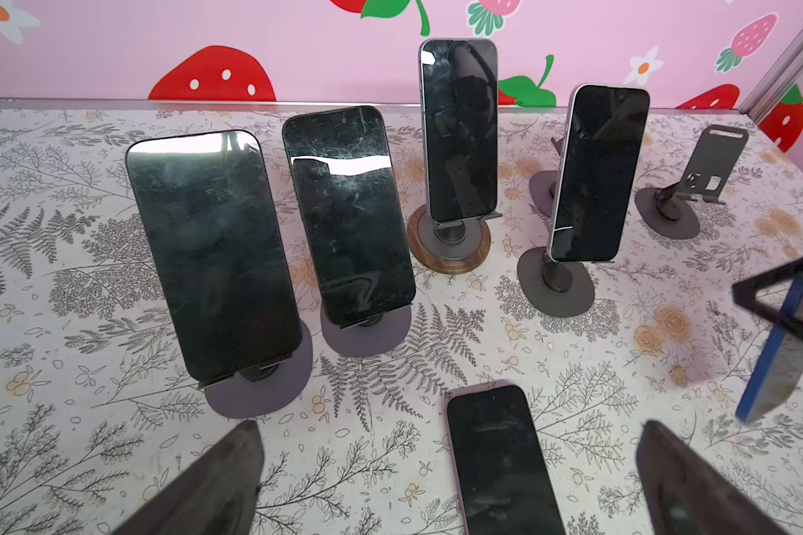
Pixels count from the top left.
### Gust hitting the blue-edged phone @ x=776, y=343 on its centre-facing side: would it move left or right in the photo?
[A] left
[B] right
B

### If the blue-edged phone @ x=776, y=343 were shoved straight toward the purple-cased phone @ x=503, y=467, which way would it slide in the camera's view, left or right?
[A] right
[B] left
B

